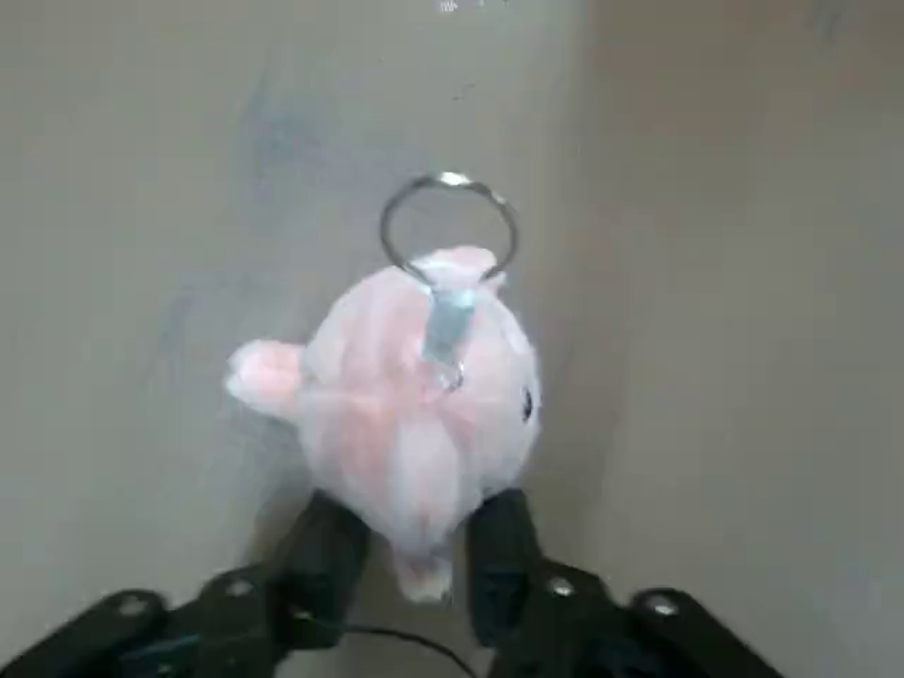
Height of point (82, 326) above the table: 0.0 inches
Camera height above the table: 8.1 inches
